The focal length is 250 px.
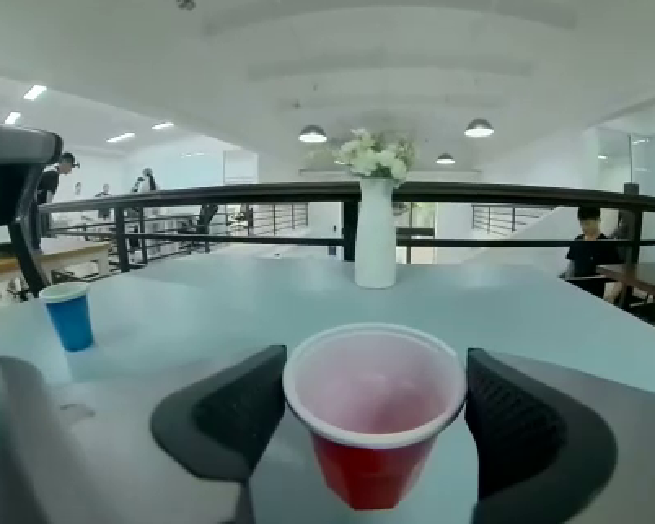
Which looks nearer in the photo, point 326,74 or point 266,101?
point 326,74

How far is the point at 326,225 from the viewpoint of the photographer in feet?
27.80

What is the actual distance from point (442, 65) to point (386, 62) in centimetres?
98.0

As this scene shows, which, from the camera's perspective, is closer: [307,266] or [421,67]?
[307,266]

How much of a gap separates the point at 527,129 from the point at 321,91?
13.763ft

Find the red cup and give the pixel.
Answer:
(373,467)

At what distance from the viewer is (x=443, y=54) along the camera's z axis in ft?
9.56

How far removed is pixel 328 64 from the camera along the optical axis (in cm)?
365.3

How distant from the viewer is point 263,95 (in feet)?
15.62

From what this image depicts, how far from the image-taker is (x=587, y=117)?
1.89 meters

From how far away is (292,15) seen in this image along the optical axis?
2511 mm

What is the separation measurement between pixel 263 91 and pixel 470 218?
20.721 feet

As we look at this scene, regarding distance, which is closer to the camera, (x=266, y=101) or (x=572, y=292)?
(x=572, y=292)

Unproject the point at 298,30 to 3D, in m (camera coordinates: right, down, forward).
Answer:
(-0.572, -3.405, 2.821)

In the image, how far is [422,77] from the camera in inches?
141.71

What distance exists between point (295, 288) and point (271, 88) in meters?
5.49

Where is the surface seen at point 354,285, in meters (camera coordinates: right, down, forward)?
(0.061, 0.056, 0.576)

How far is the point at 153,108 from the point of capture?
290.1 cm
